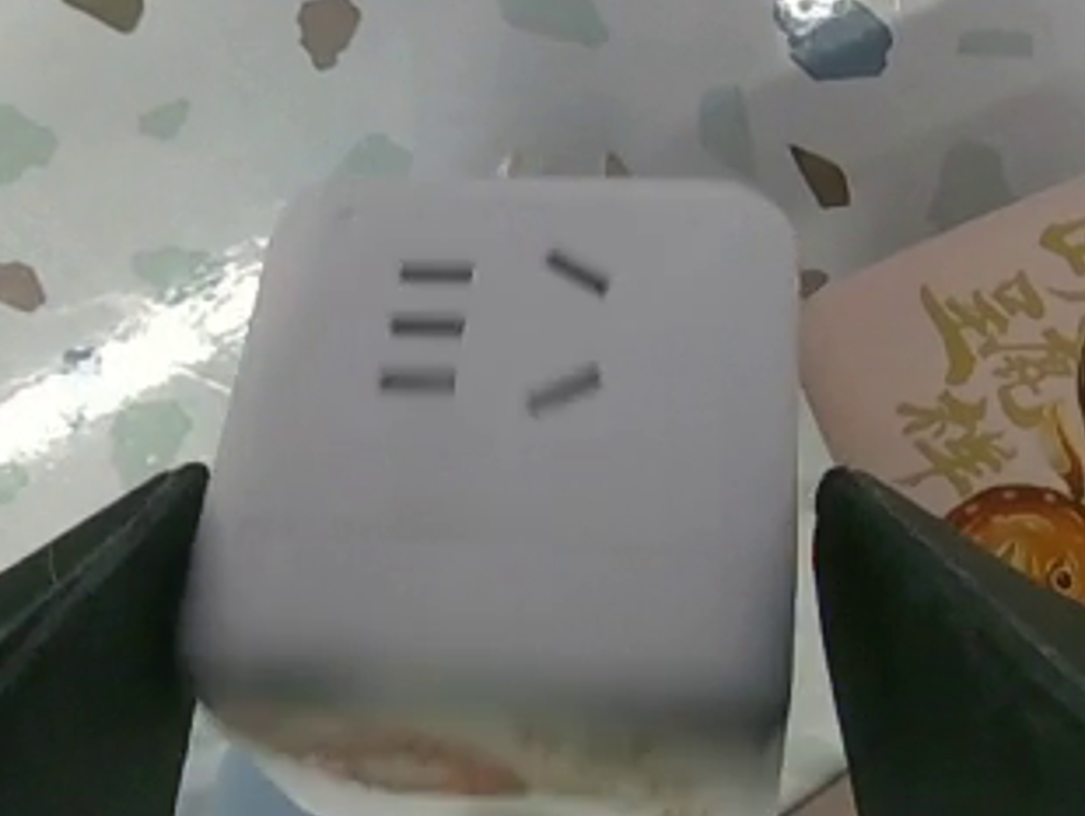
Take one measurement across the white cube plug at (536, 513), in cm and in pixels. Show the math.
True span ≈ 5.5 cm
Edges: (203, 506), (791, 519)
Apparent span = sqrt((791 - 203)^2 + (519 - 506)^2) = 588 px
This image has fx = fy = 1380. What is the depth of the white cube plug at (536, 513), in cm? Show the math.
Depth = focal length * true span / apparent span = 1380 * 5.5 / 588 = 12.9 cm
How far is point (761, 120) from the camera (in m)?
0.201
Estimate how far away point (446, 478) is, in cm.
13.0
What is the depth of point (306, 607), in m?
0.124
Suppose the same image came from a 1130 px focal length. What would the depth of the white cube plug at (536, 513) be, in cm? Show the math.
Depth = focal length * true span / apparent span = 1130 * 5.5 / 588 = 10.6 cm
